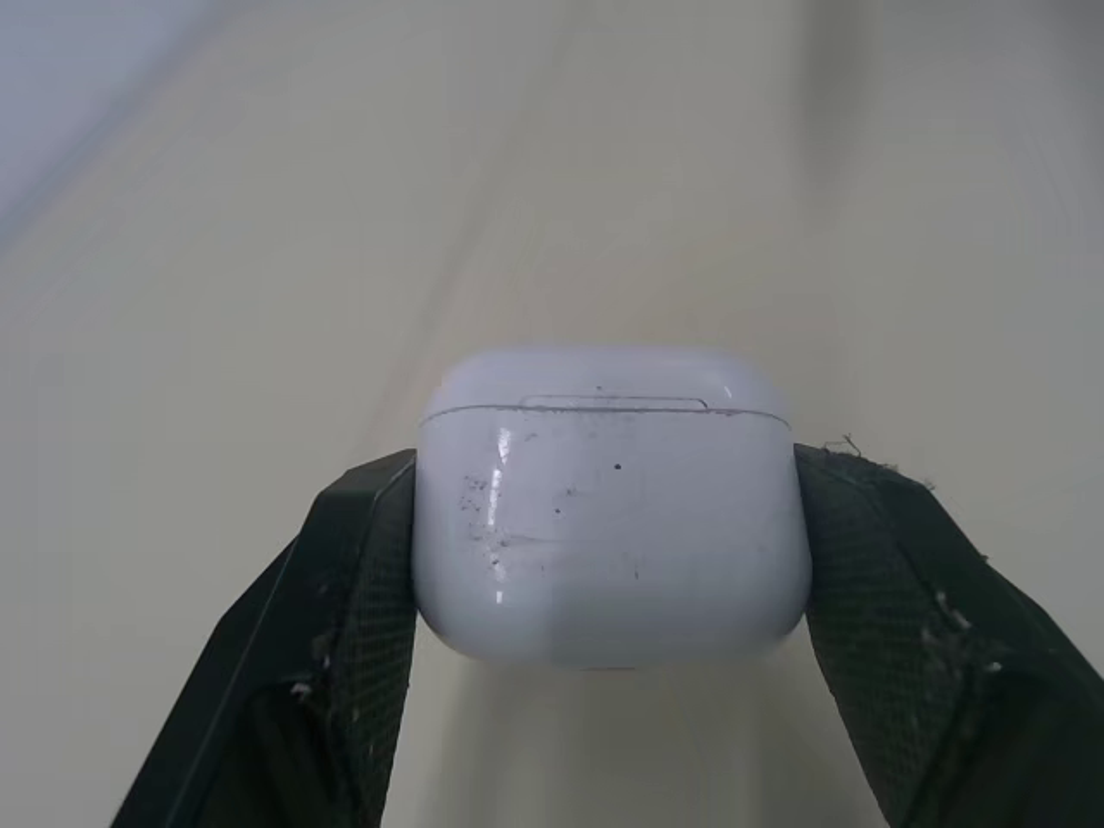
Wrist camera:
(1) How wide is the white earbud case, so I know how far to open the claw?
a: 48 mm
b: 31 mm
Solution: a
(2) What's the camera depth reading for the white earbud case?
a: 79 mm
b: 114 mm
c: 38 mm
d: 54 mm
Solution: a
